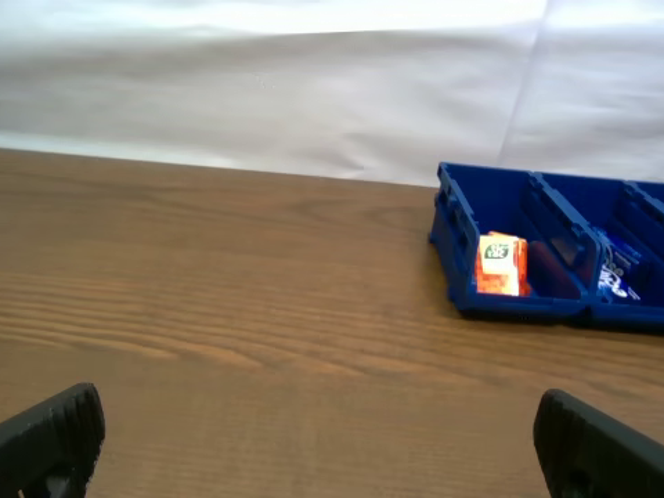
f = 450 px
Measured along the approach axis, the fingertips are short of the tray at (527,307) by 24.1 cm.
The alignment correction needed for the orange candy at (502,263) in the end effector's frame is 14.5 cm right and 10.4 cm down.
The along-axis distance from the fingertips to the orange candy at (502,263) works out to 27.1 cm.
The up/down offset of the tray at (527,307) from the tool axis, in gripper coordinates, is 12.8 cm down.
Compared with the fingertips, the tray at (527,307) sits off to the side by 16.0 cm right.
